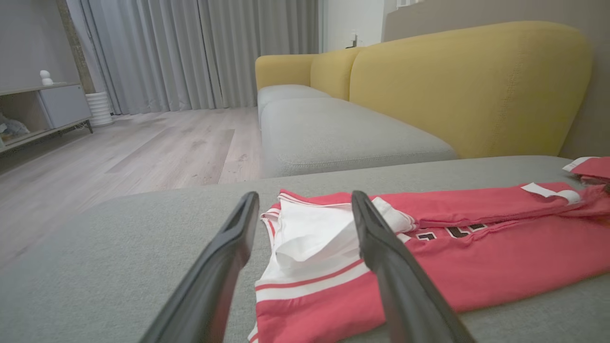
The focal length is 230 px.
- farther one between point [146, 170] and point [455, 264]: point [146, 170]
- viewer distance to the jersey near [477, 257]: 22 cm
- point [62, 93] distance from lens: 194 cm
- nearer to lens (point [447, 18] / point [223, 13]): point [447, 18]
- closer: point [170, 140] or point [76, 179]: point [76, 179]
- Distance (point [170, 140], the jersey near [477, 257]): 225 cm
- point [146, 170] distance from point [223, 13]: 268 cm
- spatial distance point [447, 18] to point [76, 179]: 219 cm
